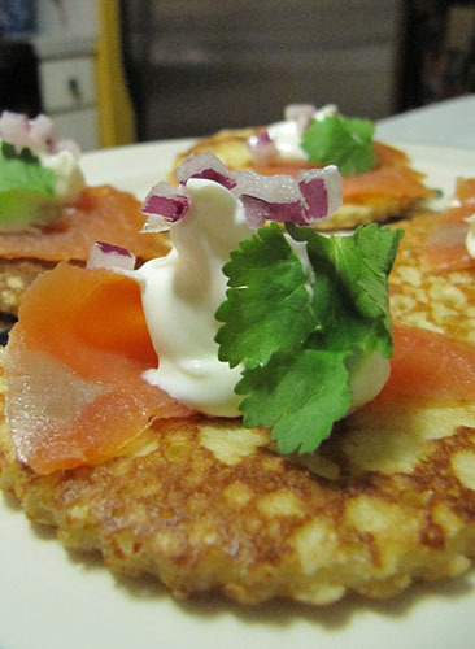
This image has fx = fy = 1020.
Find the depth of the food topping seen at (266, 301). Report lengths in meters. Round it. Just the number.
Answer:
0.15
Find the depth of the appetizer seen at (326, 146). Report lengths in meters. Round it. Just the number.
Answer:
0.25
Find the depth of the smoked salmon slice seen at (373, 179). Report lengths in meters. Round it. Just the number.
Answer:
0.25
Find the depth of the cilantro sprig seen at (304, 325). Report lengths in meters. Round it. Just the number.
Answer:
0.14
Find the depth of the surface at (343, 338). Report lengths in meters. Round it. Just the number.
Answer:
0.14
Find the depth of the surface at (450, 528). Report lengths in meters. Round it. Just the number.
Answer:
0.14
